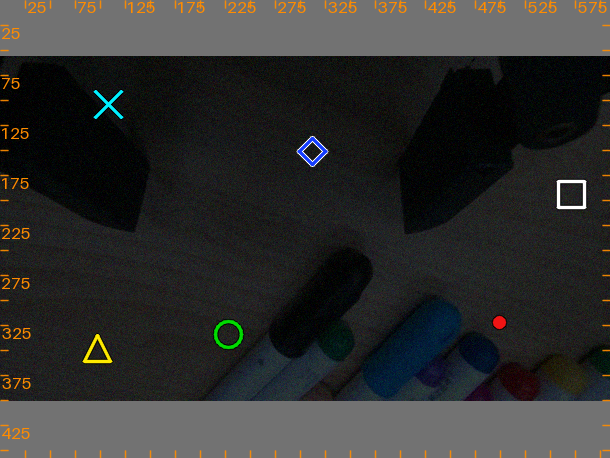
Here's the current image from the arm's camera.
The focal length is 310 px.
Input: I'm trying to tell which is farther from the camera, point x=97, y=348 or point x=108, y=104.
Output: Point x=97, y=348.
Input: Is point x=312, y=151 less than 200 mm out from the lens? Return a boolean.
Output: True
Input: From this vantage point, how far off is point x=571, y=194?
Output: About 106 mm.
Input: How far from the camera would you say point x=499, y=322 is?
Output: About 133 mm.
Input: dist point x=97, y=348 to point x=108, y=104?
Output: About 107 mm.
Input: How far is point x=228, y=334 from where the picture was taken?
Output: About 134 mm.
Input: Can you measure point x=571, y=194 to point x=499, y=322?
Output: About 59 mm.
